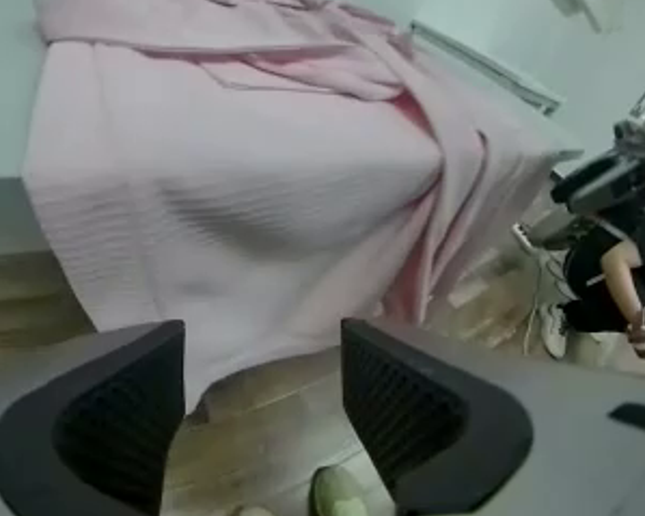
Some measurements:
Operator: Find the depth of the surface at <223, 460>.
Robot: 68.0 centimeters.
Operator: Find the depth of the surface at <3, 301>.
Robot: 54.3 centimeters.
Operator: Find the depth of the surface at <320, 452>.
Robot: 79.0 centimeters.
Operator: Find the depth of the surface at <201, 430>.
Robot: 69.2 centimeters.
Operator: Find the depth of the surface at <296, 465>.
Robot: 74.9 centimeters.
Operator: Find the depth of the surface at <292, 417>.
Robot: 80.5 centimeters.
